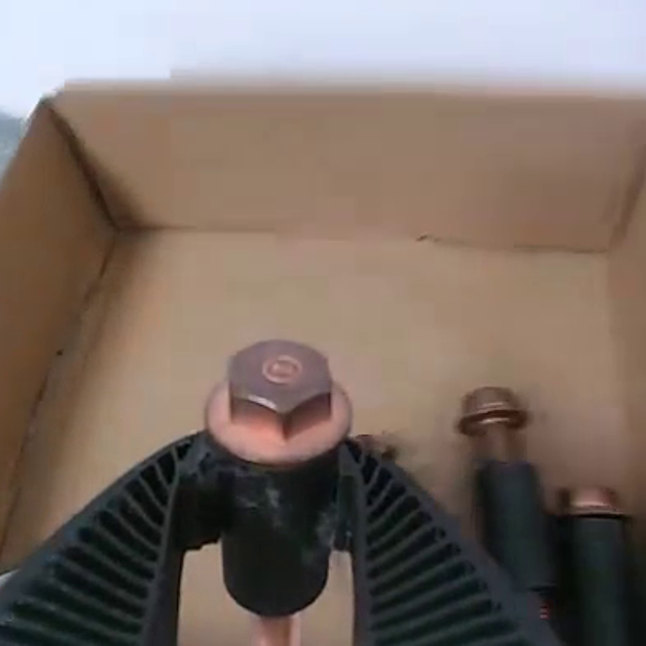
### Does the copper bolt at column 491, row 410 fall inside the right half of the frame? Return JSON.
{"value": "yes"}

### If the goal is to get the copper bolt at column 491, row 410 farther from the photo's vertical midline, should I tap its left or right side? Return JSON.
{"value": "left"}

